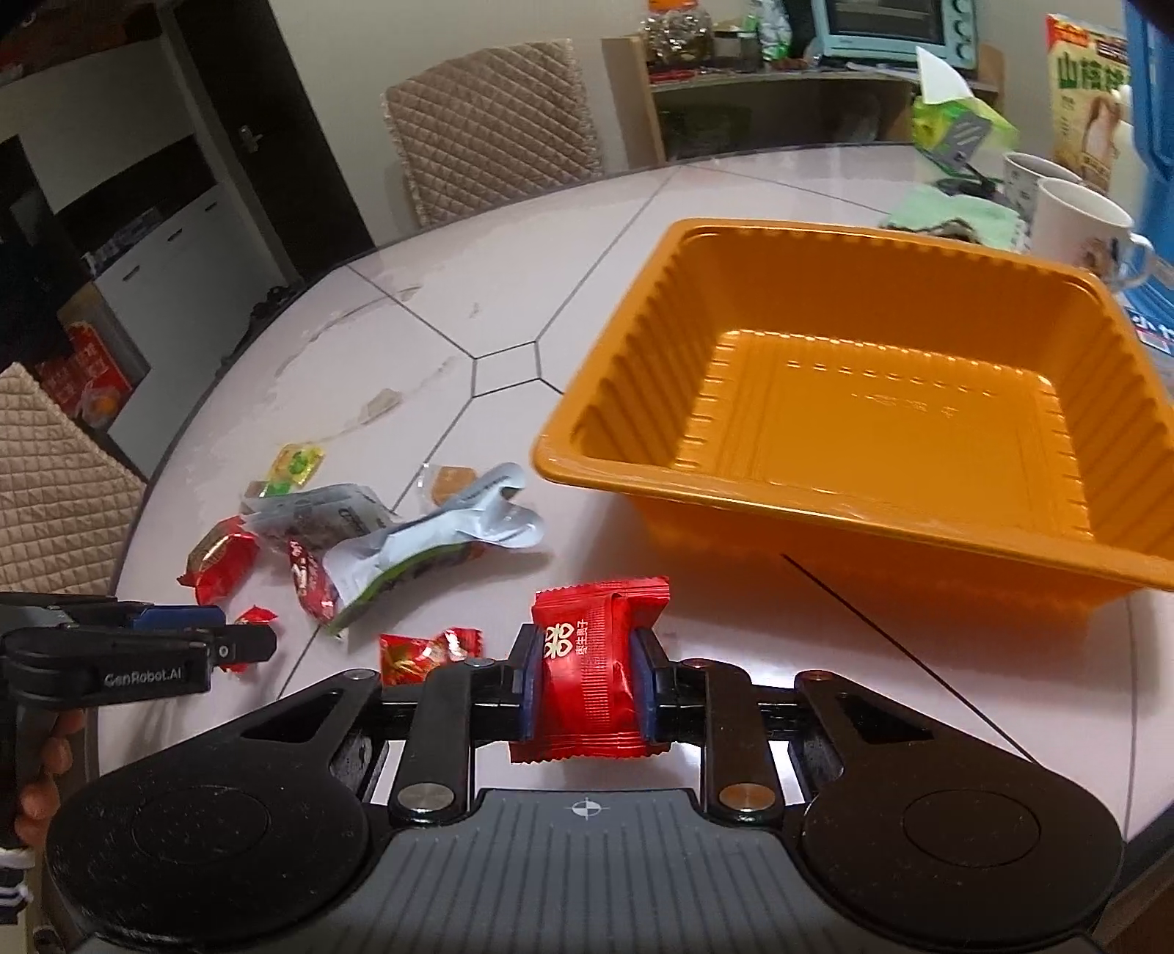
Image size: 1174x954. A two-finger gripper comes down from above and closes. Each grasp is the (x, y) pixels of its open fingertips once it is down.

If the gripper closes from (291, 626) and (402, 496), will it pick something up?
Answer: Yes

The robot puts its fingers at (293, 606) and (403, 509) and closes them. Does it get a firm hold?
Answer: Yes

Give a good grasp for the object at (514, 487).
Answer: [[367, 646], [393, 498]]

